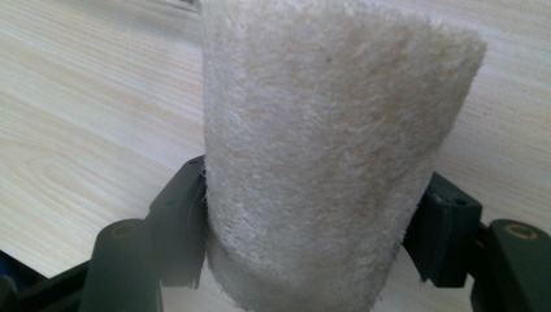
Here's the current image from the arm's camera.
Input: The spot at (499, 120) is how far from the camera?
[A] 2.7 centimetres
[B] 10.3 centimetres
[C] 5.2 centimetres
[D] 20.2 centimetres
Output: [B] 10.3 centimetres
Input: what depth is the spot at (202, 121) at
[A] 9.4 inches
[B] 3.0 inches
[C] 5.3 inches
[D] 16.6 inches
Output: [C] 5.3 inches
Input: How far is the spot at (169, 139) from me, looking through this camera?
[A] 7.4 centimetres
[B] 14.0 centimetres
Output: [B] 14.0 centimetres
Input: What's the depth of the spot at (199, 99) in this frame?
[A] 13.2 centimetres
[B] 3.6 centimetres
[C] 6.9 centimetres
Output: [A] 13.2 centimetres
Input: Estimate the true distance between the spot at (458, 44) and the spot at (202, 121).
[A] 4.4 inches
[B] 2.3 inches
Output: [A] 4.4 inches
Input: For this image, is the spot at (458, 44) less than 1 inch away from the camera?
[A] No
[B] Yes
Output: [A] No
